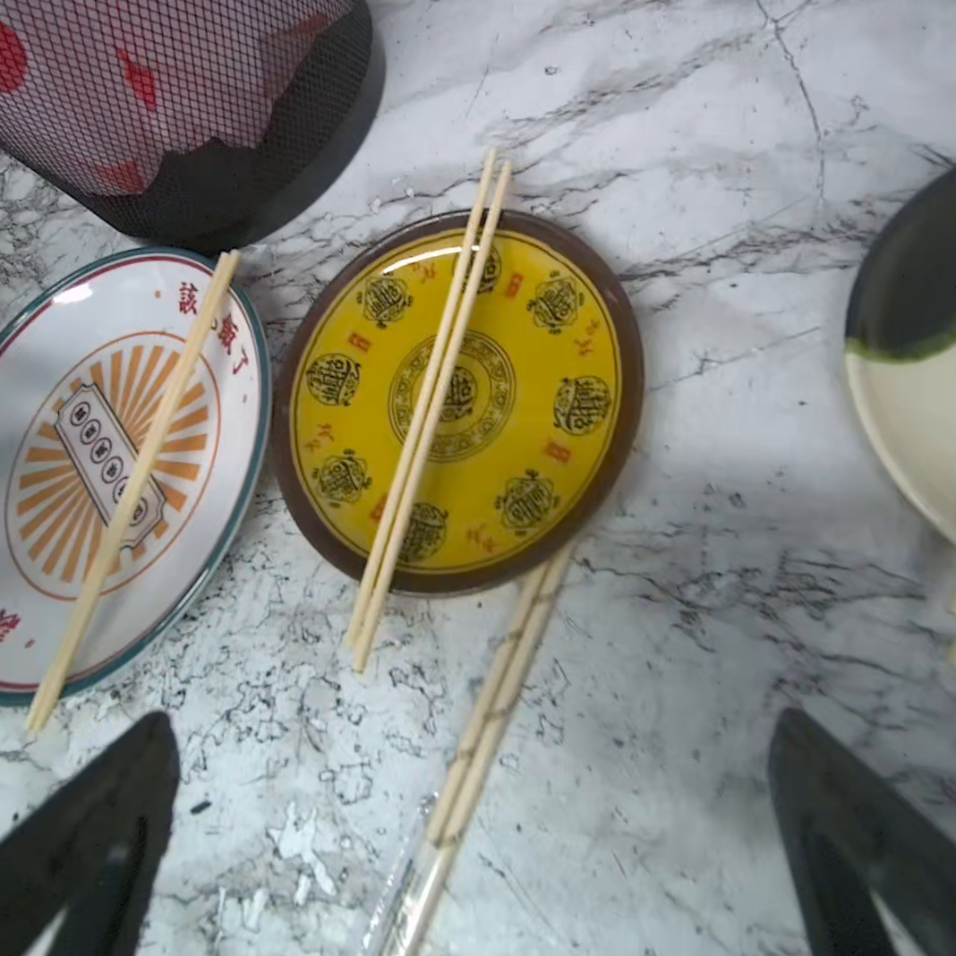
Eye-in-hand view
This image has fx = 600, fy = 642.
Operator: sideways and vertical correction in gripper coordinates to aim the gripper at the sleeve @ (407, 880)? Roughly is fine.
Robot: 2 cm left, 13 cm down
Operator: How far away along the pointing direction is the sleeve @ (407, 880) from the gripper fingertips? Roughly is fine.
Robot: 5 cm
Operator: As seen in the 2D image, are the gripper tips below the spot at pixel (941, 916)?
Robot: no
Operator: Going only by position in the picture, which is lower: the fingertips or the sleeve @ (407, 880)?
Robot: the sleeve @ (407, 880)
